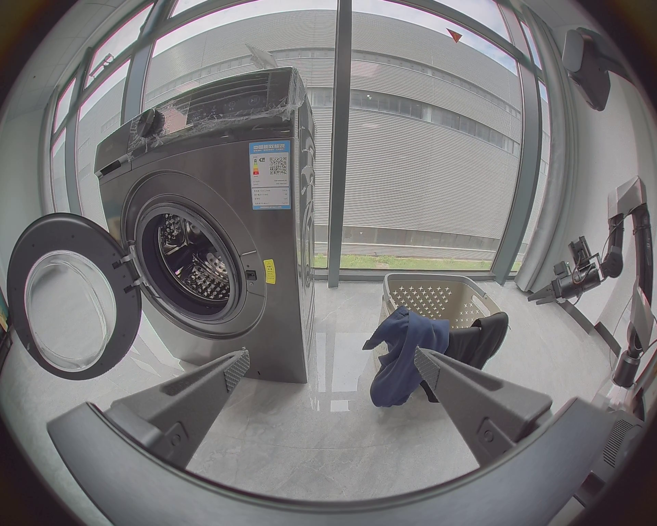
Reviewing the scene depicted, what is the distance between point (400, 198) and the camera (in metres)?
1.036

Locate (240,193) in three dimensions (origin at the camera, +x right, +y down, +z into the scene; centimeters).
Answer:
(-14.9, -11.7, 27.2)

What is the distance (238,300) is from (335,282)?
2.563ft

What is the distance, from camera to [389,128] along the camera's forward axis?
0.841 meters

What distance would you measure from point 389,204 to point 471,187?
64.9cm

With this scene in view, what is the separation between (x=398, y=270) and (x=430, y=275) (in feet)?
2.264

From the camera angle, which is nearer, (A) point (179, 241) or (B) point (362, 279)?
(A) point (179, 241)

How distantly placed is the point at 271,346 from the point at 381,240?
96.5 centimetres

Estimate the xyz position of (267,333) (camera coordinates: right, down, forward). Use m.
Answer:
(-0.155, 0.182, 0.427)

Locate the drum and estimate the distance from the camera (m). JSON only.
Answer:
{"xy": [189, 263], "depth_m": 0.566}

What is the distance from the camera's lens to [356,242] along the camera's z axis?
1.174m

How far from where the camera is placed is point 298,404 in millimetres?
500

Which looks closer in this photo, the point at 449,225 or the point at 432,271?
the point at 449,225

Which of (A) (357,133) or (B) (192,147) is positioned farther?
(A) (357,133)

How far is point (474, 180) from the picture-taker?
954 millimetres

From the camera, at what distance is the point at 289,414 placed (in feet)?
1.528

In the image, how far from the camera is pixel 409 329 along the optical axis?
370 mm

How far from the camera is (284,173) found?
10.16 inches
